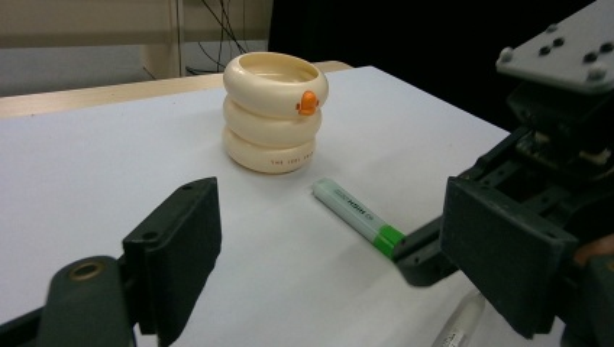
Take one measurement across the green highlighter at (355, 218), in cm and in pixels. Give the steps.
True size ≈ 2.2 cm
Edge pixels: (350, 226), (364, 207)
Size in the image = √((364 - 350)² + (226 - 207)²) = 24 px
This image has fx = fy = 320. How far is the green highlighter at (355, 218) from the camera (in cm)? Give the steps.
Distance = focal length × true size / size in the image = 320 × 2.2 / 24 = 29.3 cm
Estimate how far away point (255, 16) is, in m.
1.727
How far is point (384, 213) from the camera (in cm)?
31.5
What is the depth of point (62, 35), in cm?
127.7
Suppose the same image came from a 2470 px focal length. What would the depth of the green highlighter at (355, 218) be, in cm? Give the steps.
Distance = focal length × true size / size in the image = 2470 × 2.2 / 24 = 226.4 cm
